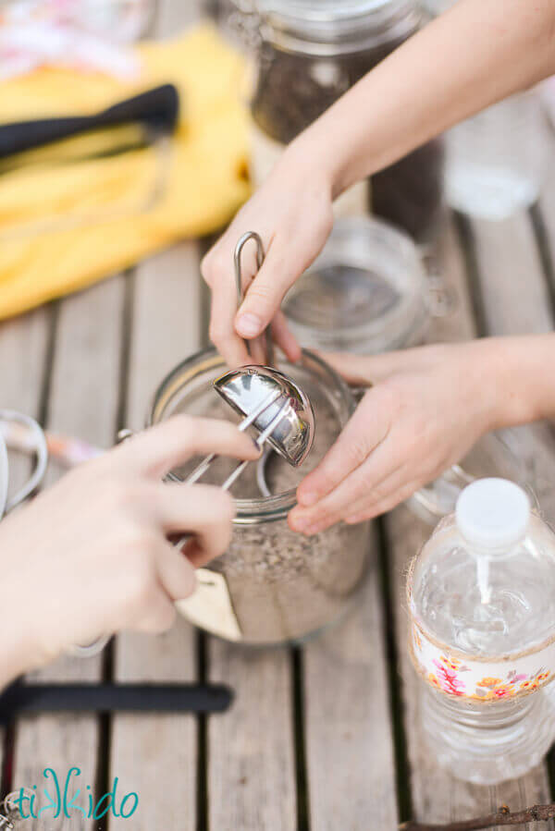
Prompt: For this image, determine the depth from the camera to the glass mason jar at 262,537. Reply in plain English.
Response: I'd say 61.9 cm.

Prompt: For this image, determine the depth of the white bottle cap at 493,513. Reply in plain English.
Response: I'd say 52.3 cm.

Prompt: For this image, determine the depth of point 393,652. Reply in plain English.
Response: I'd say 70.6 cm.

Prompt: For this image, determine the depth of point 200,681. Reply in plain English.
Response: I'd say 70.1 cm.

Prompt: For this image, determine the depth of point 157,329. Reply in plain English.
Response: I'd say 84.7 cm.

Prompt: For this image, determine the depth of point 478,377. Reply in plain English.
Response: I'd say 64.2 cm.

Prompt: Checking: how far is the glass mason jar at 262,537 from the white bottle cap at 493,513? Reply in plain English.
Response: Looks like 13.5 cm.

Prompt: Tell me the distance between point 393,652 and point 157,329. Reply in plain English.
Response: Just about 27.0 cm.

